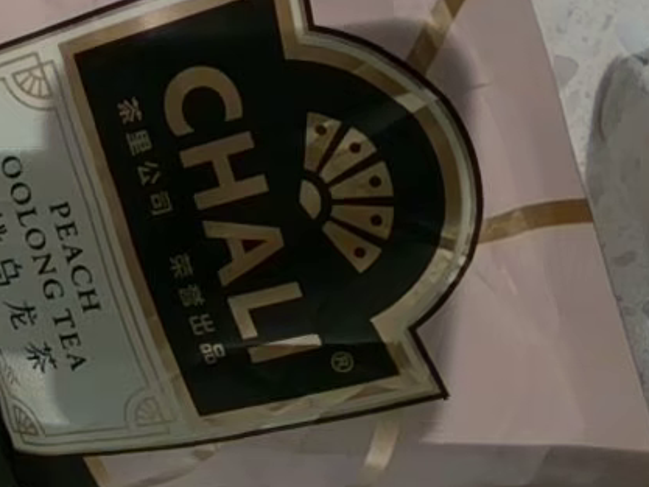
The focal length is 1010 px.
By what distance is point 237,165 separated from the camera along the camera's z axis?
0.342ft

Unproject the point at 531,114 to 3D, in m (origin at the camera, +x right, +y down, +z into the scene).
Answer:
(0.021, -0.014, 0.110)

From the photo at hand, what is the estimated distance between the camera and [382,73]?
10.5 centimetres

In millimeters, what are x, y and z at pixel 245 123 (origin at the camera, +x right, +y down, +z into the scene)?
(-8, -12, 103)

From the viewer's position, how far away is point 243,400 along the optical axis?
0.109 metres

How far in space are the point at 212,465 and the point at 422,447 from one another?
0.074 ft

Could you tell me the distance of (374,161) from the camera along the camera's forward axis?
0.353ft

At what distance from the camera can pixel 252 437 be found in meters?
0.110

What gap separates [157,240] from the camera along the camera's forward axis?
0.104 m

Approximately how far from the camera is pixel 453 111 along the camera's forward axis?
10.8cm

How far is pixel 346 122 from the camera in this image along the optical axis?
0.106m

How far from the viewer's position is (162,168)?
10.2cm

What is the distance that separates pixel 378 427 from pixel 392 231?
2.1 cm

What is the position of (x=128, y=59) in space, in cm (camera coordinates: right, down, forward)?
(-2.0, -1.9, 9.9)

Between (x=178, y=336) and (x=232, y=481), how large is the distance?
0.018 meters
